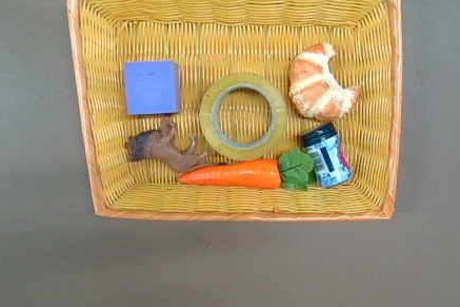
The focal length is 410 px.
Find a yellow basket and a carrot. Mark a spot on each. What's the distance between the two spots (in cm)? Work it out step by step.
Yellow basket: at (219, 29), depth ≈ 53.9 cm
Carrot: at (259, 173), depth ≈ 55.0 cm
Gap across the image ≈ 19.8 cm
Depth gap = 55.0 − 53.9 = 1.1 cm
Distance = √(gap across the image² + depth gap²) = √(19.8² + 1.1²) = 19.8 cm
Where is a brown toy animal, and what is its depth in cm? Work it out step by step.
Location: (154, 144)
Opposite edges: (163, 162), (173, 122)
Span in the image = √((173 − 163)² + (162 − 122)²) = 41 px
True span ≈ 5.6 cm
Depth = focal length × true span ÷ span in the image = 410 × 5.6 ÷ 41 = 56.0 cm
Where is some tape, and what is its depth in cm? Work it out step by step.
Location: (236, 150)
Opposite edges: (199, 116), (286, 116)
Span in the image = 286 − 199 = 87 px
True span ≈ 11.2 cm
Depth = focal length × true span ÷ span in the image = 410 × 11.2 ÷ 87 = 52.8 cm
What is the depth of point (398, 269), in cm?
61.3
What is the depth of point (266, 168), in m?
0.549
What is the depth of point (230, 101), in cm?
56.2
